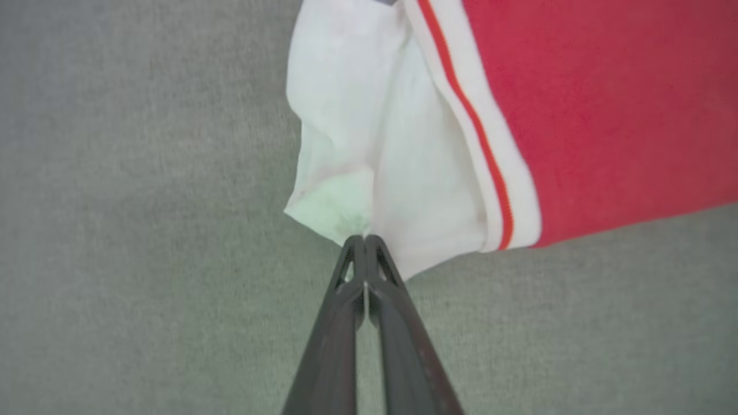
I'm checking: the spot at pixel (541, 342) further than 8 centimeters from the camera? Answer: yes
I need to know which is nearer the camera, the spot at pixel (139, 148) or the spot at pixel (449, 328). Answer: the spot at pixel (449, 328)
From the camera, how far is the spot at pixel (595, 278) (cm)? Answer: 11.6 centimeters
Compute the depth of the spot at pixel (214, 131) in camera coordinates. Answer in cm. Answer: 13.8 centimeters
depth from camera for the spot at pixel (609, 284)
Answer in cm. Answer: 11.6 centimeters
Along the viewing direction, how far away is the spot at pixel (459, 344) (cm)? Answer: 12.5 centimeters
